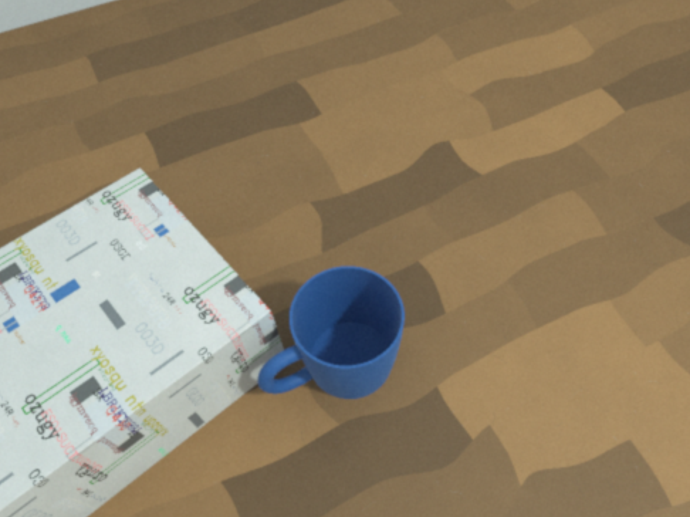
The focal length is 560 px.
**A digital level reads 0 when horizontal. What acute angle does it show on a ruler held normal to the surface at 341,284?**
~3°

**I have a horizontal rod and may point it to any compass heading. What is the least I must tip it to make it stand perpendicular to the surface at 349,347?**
~90°

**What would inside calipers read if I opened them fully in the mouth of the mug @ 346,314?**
~7.1 cm

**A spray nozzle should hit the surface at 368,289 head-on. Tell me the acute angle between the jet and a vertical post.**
~87°

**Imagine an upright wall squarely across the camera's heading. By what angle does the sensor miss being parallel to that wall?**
~57°

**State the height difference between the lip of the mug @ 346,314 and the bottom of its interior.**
~7.1 cm

